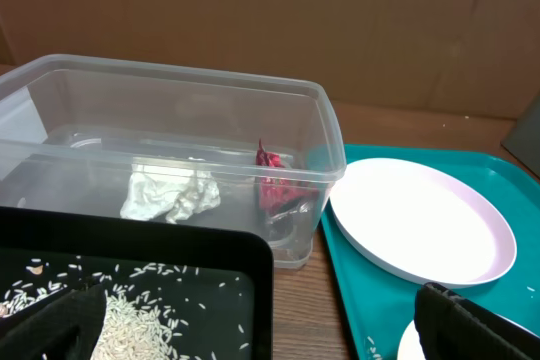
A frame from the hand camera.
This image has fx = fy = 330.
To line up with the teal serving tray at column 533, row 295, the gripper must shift right.
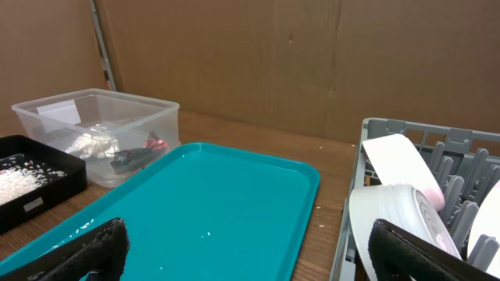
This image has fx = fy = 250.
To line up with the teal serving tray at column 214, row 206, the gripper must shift left.
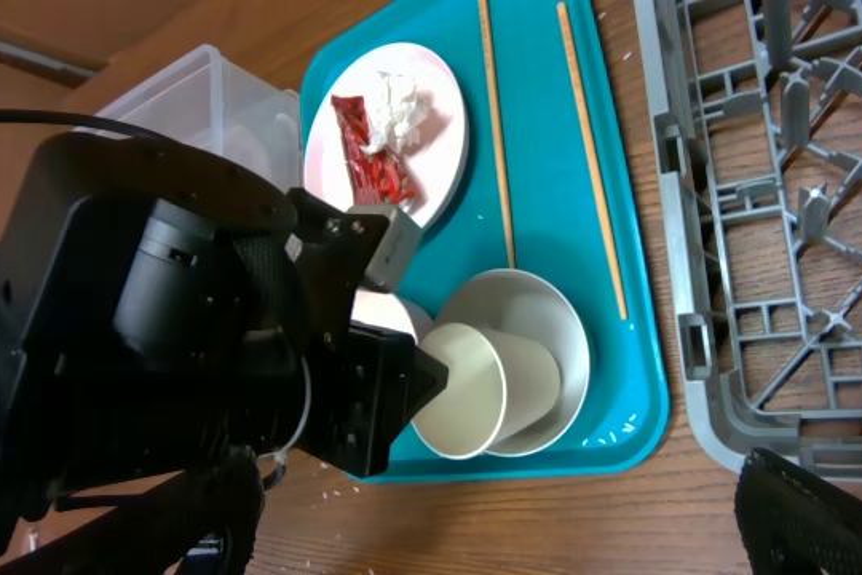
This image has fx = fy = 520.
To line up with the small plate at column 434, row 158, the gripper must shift left.
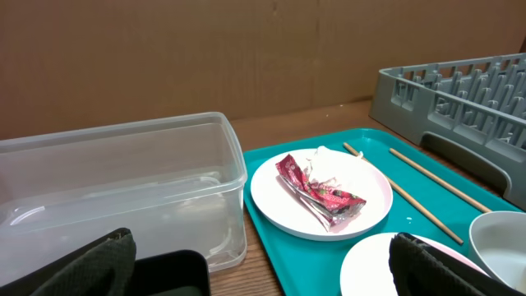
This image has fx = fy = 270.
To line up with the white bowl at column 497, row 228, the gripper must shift right.
